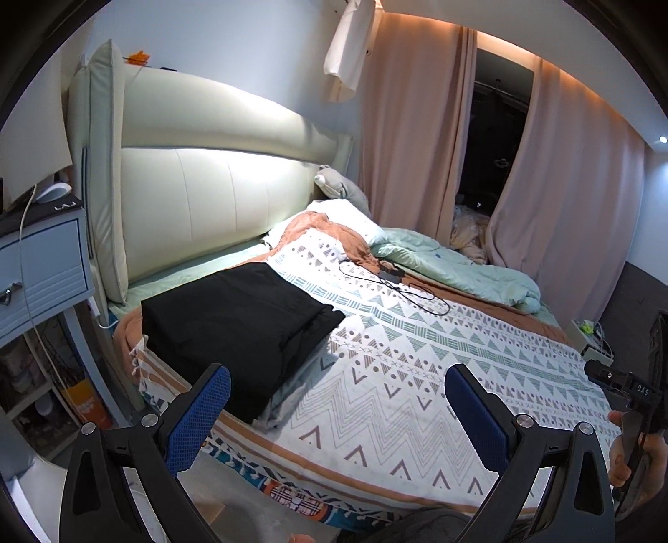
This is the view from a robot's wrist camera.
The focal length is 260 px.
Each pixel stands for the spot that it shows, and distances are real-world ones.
**Question:** Find the distance between the spot at 484,207 and the spot at 292,370. A rough figure will do.
**Answer:** 2127 mm.

**Question:** Which lies at the greater depth: the spot at 488,140 or the spot at 292,370?
**Answer:** The spot at 488,140.

**Question:** Could you figure out which of the spot at 492,468 and the spot at 426,140 is farther away?
**Answer:** The spot at 426,140.

**Question:** The spot at 206,270 closer than the spot at 484,207?
**Answer:** Yep.

**Question:** Please estimate how far the spot at 426,140 lies from the spot at 488,140. A rough figure will do.
**Answer:** 645 mm.

**Question:** distance camera the spot at 214,103
A rough figure will do.
**Answer:** 614 mm.

